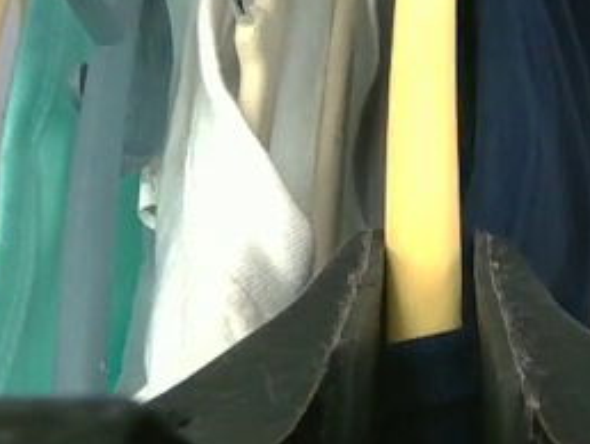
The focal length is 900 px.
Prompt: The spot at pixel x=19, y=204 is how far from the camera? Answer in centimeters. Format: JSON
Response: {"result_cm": 20.1}

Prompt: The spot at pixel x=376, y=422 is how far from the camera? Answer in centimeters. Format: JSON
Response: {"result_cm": 11.1}

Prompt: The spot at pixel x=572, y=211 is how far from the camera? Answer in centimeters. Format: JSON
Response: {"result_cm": 20.0}

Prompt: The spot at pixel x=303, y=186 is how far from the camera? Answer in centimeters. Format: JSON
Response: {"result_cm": 18.1}

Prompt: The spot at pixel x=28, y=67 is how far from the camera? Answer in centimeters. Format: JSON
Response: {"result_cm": 21.0}

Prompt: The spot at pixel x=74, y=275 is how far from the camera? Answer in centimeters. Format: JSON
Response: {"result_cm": 18.3}

